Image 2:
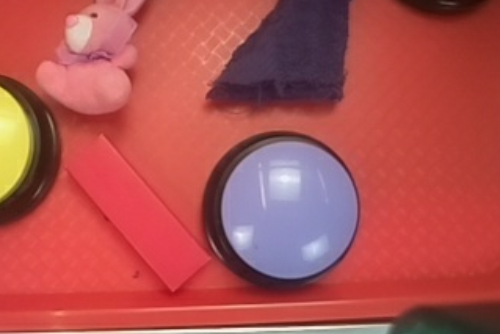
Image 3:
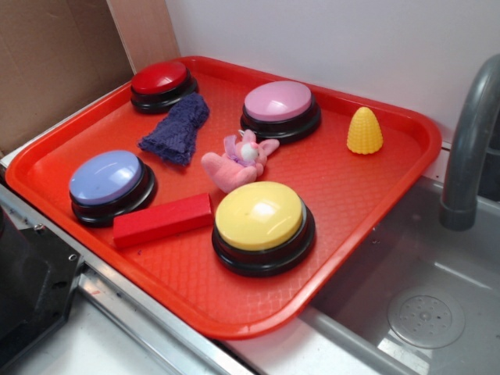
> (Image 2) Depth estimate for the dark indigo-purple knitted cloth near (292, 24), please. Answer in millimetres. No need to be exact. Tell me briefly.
286 millimeters.
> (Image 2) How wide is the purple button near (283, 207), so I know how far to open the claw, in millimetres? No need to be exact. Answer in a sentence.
It's about 81 millimeters across.
